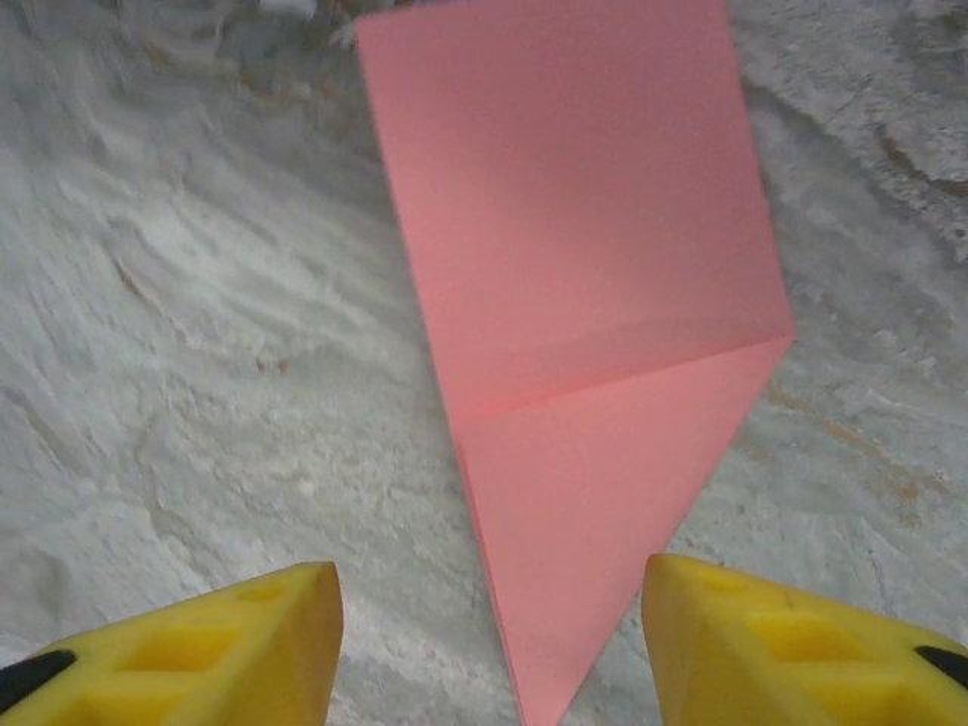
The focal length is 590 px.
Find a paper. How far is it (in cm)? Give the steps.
Location: (566, 142)
Opposite edges: (438, 376), (784, 294)
Span in the image = √((784 − 438)² + (376 − 294)²) = 356 px
Real span ≈ 9.7 cm
Depth = focal length × real span ÷ span in the image = 590 × 9.7 ÷ 356 = 16.1 cm
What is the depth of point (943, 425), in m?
0.151
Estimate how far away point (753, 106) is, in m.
0.168
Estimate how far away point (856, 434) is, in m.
0.154
